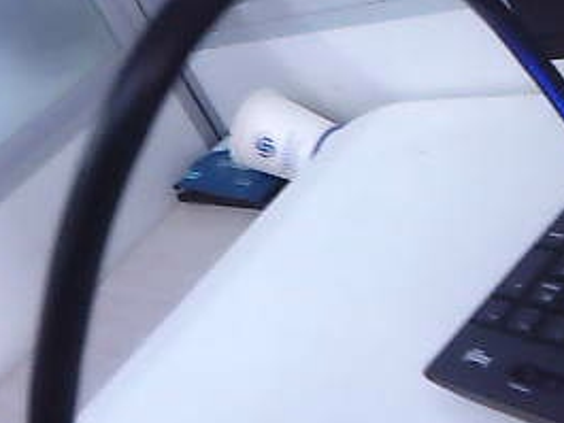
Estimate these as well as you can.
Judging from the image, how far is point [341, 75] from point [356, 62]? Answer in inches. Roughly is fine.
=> 1in.
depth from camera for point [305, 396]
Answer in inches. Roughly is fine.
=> 22in.
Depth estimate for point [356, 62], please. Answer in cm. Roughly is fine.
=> 79cm.
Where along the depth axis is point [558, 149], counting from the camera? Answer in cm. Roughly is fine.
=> 63cm.
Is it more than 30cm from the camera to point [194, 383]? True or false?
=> True.
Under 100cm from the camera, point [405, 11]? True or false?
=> True.
